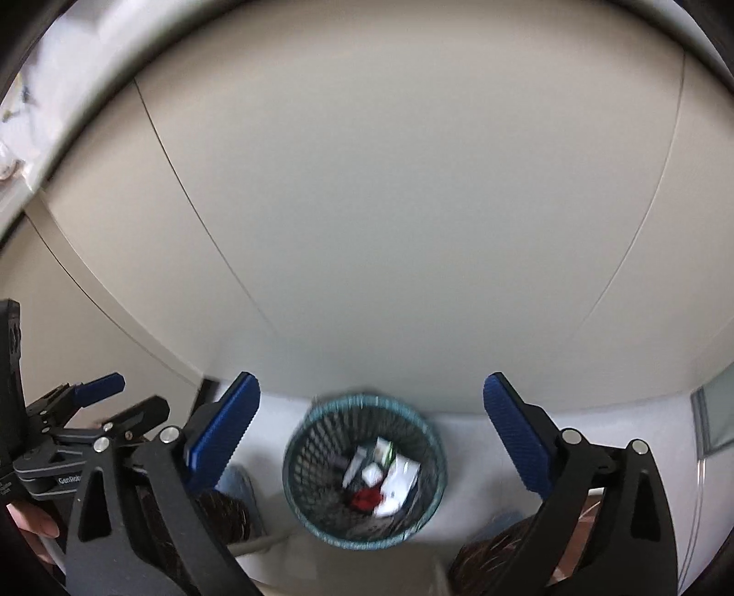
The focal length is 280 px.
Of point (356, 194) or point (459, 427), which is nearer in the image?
point (356, 194)

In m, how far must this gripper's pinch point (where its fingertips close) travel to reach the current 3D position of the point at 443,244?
0.13

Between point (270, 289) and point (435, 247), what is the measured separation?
0.615 feet

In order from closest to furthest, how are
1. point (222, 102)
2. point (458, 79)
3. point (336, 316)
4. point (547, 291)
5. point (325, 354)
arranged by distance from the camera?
point (458, 79) → point (222, 102) → point (547, 291) → point (336, 316) → point (325, 354)

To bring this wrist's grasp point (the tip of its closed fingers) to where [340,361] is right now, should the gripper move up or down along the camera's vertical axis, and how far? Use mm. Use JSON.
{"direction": "down", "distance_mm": 60}

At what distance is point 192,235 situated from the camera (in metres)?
0.25

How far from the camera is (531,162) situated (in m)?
0.14

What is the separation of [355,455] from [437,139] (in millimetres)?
693

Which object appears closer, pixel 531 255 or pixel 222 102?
pixel 222 102

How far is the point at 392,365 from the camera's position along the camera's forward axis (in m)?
0.40

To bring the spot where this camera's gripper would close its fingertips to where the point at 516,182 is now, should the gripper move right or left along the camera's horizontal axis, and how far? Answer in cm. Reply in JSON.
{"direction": "right", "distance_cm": 9.2}

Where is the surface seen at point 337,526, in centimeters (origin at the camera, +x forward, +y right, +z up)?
(38.8, -6.8, -41.4)

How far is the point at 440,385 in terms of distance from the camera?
438 mm

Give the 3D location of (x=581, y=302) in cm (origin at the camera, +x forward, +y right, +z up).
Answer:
(23.1, 20.9, -0.4)

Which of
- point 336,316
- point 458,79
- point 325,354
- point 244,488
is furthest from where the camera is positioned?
point 244,488

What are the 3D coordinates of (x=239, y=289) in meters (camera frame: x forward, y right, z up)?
(0.311, -0.161, 0.011)

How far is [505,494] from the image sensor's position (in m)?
0.51

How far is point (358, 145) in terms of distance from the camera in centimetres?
15.9

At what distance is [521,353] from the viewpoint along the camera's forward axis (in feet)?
1.06

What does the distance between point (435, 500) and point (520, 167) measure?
17.73 inches

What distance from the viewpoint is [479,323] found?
11.39 inches

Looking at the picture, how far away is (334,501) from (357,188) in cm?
60.3

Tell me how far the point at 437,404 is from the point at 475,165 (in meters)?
0.47

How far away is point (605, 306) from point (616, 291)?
2.5cm

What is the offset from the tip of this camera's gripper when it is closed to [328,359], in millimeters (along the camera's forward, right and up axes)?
(293, -72, -56)

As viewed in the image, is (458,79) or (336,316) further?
(336,316)

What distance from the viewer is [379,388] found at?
48.7 centimetres
